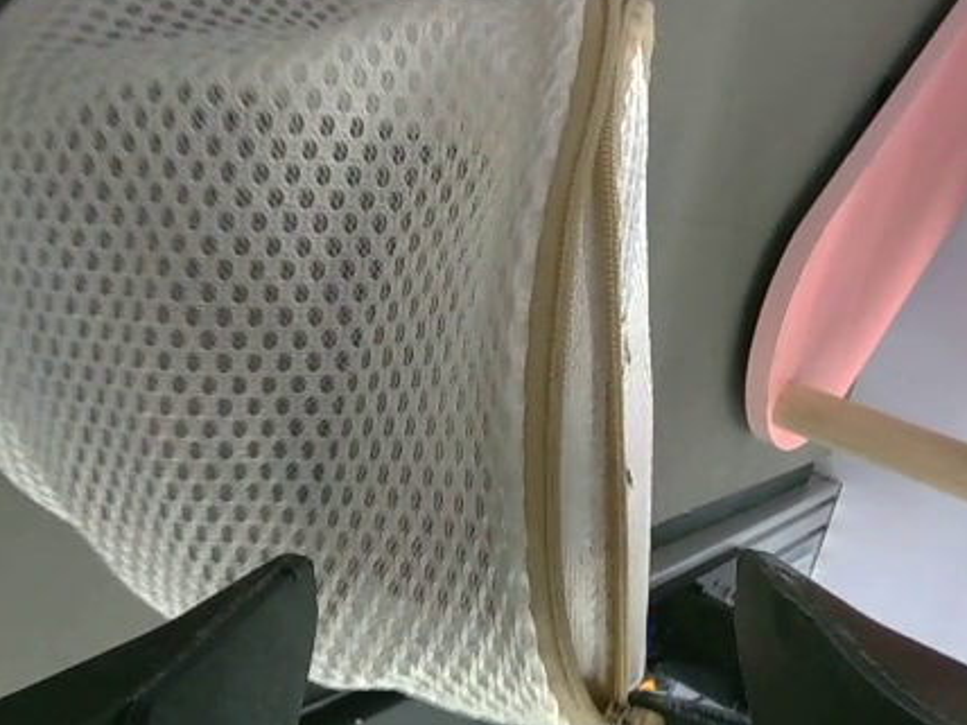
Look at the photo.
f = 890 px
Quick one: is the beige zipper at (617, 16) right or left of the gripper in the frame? Right.
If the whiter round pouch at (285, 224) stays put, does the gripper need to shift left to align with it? Yes.
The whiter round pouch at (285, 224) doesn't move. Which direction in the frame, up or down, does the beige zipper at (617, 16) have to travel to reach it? Down.
